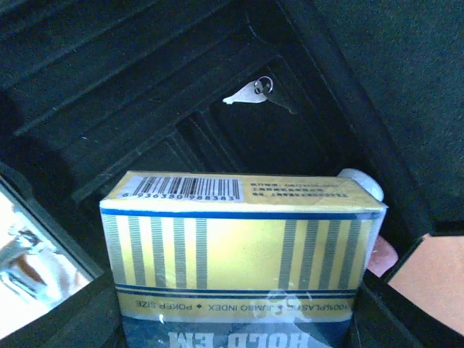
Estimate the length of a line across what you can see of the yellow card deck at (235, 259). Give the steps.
Physical span ~ 6.8 cm
Edges: (110, 260), (369, 258)
Apparent span = sqrt((369 - 110)**2 + (260 - 258)**2) = 259 px
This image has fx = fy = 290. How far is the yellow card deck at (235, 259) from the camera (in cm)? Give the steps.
Depth = focal length * physical span / apparent span = 290 * 6.8 / 259 = 7.6 cm
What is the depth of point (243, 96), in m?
0.210
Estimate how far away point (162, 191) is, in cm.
7.4
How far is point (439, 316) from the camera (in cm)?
29.2
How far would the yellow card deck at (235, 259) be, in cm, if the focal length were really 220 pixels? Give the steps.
Depth = focal length * physical span / apparent span = 220 * 6.8 / 259 = 5.8 cm
